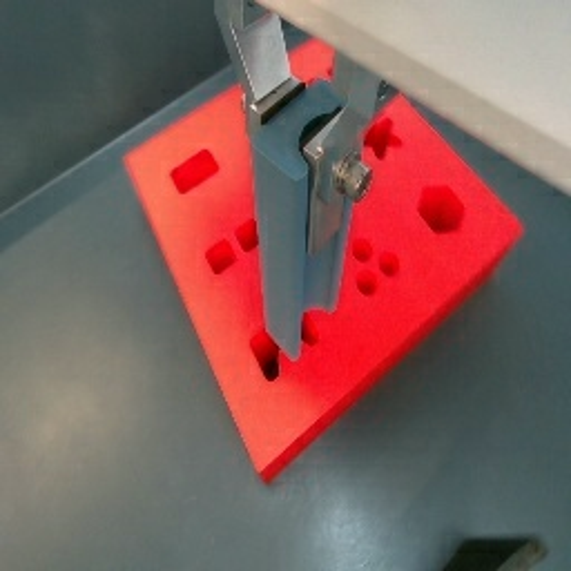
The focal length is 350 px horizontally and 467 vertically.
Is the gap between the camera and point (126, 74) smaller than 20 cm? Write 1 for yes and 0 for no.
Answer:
0
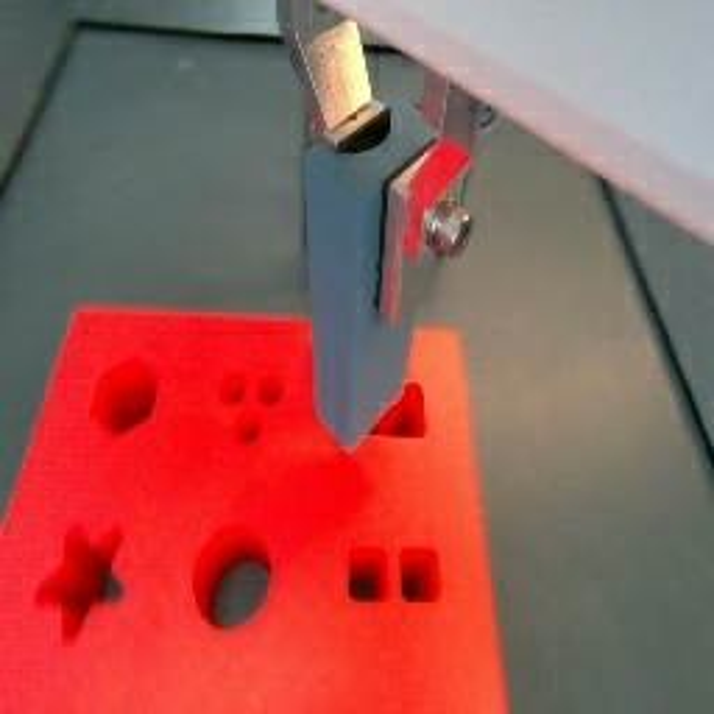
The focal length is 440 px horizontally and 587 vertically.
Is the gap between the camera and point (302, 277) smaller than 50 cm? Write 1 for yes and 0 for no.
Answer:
1
